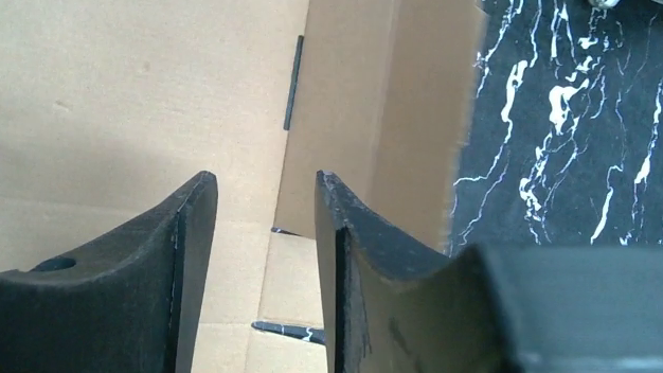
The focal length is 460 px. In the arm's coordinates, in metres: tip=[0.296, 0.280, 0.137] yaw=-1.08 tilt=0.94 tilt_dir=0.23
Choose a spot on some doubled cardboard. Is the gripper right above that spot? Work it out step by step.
Doubled cardboard: at (393, 30)
Going straight down, the gripper lands at: (197, 163)
Gap right in the image ≈ 0.094 m
Gap up in the image ≈ 0.071 m
Image right, in the arm's axes = (cos(yaw), sin(yaw)) = (cos(-1.08), sin(-1.08)) = (0.471, -0.882)
Image up, in the arm's axes = (-sin(yaw), cos(yaw)) = (0.882, 0.471)
Move = gap right * image right + gap up * image up = 0.094 * (0.471, -0.882) + 0.071 * (0.882, 0.471) = (0.107, -0.049) m
Goal = tip + move = (0.296, 0.280) + (0.107, -0.049) = (0.403, 0.231) m
Distance to move = sqrt(0.107^2 + (-0.049)^2) = 0.118 m
Lined up (within 0.02 m)? 0.118 >= 0.02, so no
